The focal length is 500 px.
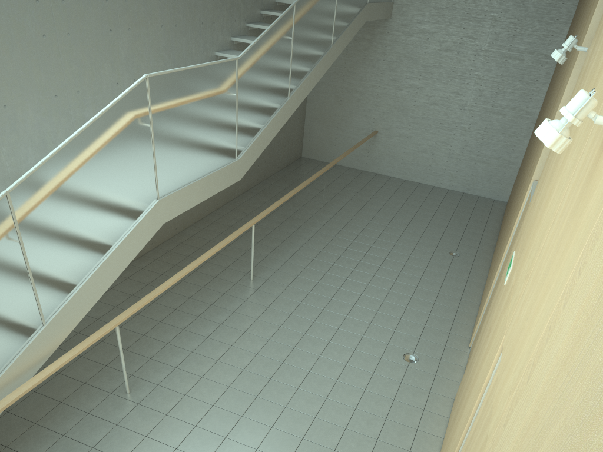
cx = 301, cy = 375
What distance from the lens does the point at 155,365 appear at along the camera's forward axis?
17.6 ft

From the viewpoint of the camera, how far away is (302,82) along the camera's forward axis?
675cm

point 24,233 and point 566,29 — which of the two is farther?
point 566,29

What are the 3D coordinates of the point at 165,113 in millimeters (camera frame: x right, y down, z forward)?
(-1193, -2297, 4378)

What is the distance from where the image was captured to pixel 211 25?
7.06 meters

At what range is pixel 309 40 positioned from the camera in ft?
21.6

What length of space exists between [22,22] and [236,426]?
13.6 feet

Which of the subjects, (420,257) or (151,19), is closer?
(151,19)

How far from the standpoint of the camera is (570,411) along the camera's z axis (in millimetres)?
1014

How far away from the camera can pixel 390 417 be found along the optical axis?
5.07 meters

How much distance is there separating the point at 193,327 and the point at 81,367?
1344mm

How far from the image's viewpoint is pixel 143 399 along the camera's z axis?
4946mm

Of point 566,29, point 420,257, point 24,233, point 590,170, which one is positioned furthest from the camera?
point 566,29

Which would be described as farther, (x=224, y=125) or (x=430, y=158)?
(x=430, y=158)

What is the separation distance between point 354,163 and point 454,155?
2.18 metres

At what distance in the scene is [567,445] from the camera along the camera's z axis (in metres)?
0.96

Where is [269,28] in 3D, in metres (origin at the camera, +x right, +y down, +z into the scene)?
(-0.35, -3.85, 5.55)

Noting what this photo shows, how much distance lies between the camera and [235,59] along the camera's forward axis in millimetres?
5104

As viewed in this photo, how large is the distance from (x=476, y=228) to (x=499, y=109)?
2.54 metres

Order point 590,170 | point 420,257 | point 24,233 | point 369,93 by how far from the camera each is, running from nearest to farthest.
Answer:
point 590,170 → point 24,233 → point 420,257 → point 369,93

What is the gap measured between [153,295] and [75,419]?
1379 mm

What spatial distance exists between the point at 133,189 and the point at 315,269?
3505 mm

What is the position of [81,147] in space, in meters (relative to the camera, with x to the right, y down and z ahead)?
(-1.60, -1.66, 3.64)
